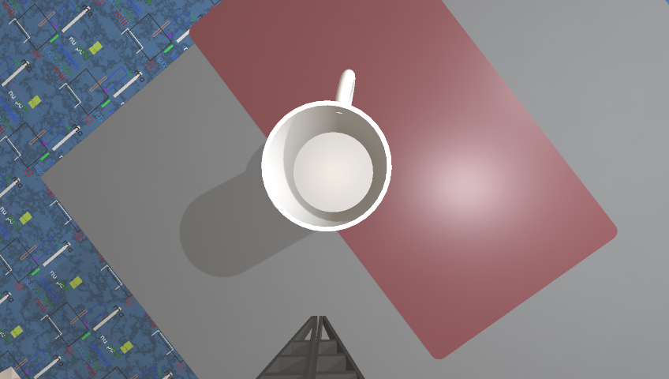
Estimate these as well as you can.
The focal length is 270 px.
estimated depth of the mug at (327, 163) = 26.9cm.
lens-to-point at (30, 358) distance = 124.5cm.
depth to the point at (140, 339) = 121.9cm.
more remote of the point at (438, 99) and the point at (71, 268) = The point at (71, 268).
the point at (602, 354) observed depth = 26.5cm.
